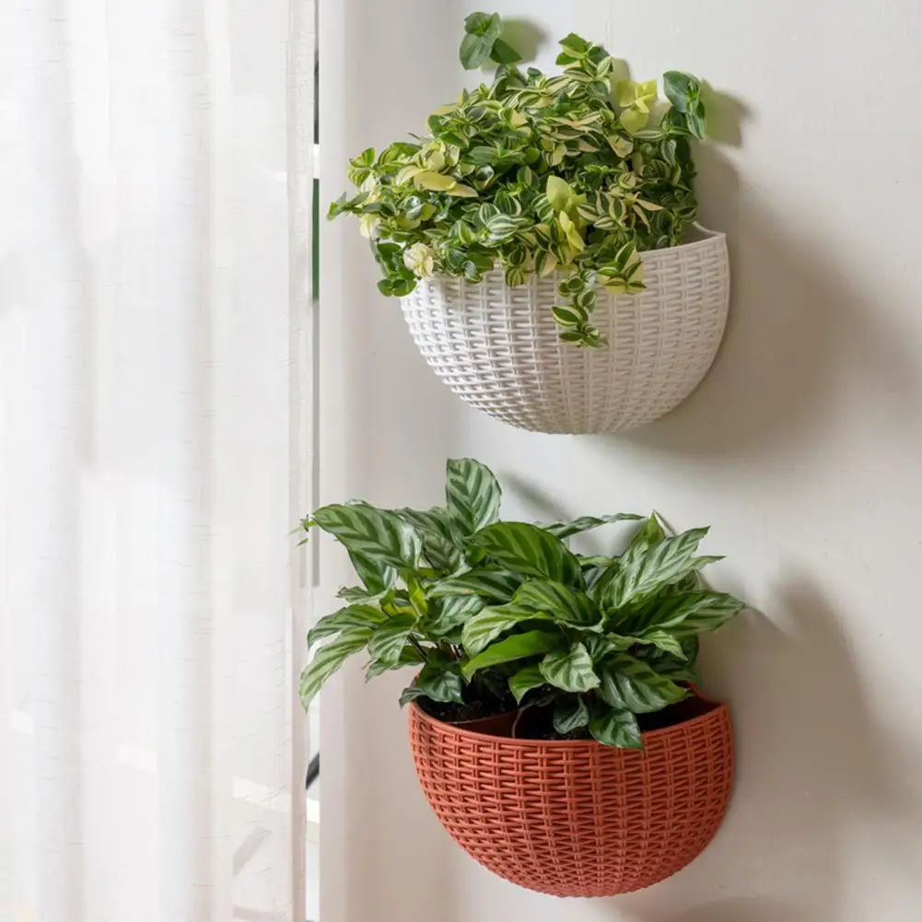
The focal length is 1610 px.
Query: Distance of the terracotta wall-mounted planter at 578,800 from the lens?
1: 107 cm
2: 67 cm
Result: 1
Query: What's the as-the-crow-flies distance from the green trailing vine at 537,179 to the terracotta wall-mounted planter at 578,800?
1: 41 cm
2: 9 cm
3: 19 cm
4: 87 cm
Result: 1
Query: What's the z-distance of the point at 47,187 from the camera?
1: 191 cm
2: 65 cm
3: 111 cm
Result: 3
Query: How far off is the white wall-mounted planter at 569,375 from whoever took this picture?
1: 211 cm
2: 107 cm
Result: 2
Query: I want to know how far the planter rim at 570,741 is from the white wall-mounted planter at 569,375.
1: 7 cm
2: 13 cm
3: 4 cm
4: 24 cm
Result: 4
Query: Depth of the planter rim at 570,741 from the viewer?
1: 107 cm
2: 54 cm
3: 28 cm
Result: 1
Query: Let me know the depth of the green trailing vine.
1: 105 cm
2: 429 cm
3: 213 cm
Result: 1
